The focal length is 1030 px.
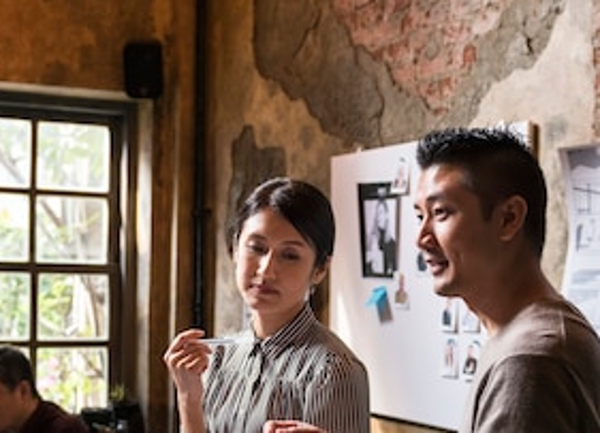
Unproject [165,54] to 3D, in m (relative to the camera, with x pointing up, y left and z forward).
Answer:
(0.74, 0.61, 4.71)

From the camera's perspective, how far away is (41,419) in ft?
11.6

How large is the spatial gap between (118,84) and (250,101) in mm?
717

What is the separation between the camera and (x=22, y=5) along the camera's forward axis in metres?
4.43

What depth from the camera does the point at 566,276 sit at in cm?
263

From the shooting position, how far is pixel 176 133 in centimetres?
465

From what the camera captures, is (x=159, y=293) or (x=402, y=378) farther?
(x=159, y=293)

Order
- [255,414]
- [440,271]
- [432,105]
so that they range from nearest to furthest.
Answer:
[440,271], [255,414], [432,105]

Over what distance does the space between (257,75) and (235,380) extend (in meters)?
1.98

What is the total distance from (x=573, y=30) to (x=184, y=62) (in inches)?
89.3

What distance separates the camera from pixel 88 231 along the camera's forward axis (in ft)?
15.7

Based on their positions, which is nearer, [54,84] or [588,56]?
[588,56]

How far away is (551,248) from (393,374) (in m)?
0.78

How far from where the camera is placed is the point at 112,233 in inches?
190

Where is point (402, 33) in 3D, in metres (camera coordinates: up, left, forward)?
(0.59, -0.32, 3.40)

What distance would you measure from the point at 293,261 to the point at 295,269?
0.02m

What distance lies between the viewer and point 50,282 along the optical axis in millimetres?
4669

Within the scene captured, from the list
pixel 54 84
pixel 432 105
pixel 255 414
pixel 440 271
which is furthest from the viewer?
pixel 54 84

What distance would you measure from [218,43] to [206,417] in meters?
2.39

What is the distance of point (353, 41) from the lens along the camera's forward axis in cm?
366

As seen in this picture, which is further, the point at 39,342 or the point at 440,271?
the point at 39,342

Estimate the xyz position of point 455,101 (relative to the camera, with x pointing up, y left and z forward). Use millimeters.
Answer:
(341, -460, 3152)

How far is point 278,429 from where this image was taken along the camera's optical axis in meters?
1.78
